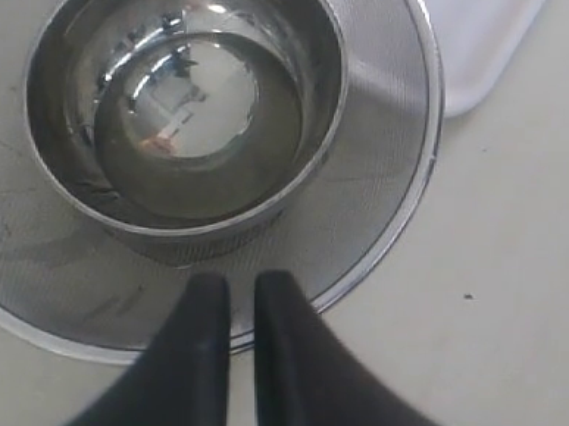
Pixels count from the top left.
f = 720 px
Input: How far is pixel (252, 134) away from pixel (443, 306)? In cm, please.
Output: They're about 11.6 cm apart.
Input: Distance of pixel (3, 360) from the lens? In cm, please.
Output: 33.7 cm.
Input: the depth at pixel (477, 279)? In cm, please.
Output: 33.8 cm, roughly.
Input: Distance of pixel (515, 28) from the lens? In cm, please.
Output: 37.0 cm.
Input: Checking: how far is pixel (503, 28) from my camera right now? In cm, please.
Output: 37.4 cm.
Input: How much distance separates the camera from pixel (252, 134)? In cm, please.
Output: Around 32.4 cm.
